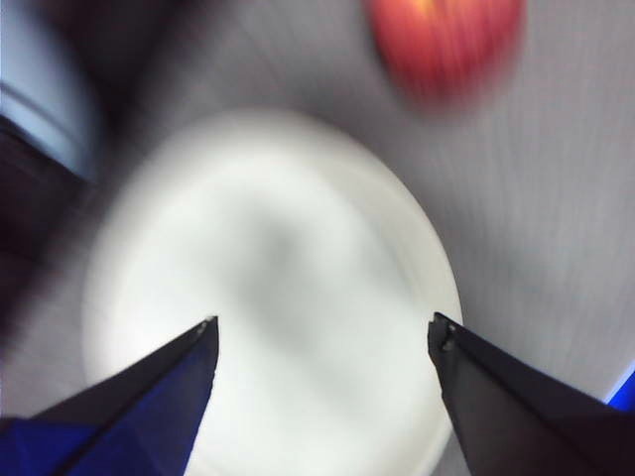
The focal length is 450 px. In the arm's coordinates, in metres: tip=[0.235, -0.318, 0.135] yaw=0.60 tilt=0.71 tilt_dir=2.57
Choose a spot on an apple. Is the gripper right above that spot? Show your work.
Apple: pixel (446, 39)
Where the gripper would land: (405, 358)
Error right in the image: about 0.037 m
Error up in the image: about 0.134 m
Image right, in the arm's axes = (cos(yaw), sin(yaw)) = (cos(0.60), sin(0.60)) = (0.825, 0.565)
Image up, in the arm's axes = (-sin(yaw), cos(yaw)) = (-0.565, 0.825)
Move = error right * image right + error up * image up = 0.037 * (0.825, 0.565) + 0.134 * (-0.565, 0.825) = (-0.045, 0.131) m
Goal = tip + move = (0.235, -0.318) + (-0.045, 0.131) = (0.190, -0.187) m
Distance to move = sqrt((-0.045)^2 + 0.131^2) = 0.139 m
Lined up (within 0.02 m)? 0.139 >= 0.02, so no
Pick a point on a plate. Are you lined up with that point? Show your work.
Plate: pixel (268, 298)
Where the gripper would land: (405, 358)
Error right in the image: about -0.078 m
Error up in the image: about 0.036 m
Image right, in the arm's axes = (cos(yaw), sin(yaw)) = (cos(0.60), sin(0.60)) = (0.825, 0.565)
Image up, in the arm's axes = (-sin(yaw), cos(yaw)) = (-0.565, 0.825)
Move = error right * image right + error up * image up = -0.078 * (0.825, 0.565) + 0.036 * (-0.565, 0.825) = (-0.085, -0.014) m
Goal = tip + move = (0.235, -0.318) + (-0.085, -0.014) = (0.150, -0.332) m
Distance to move = sqrt((-0.085)^2 + (-0.014)^2) = 0.086 m
Lined up (within 0.02 m)? 0.086 >= 0.02, so no
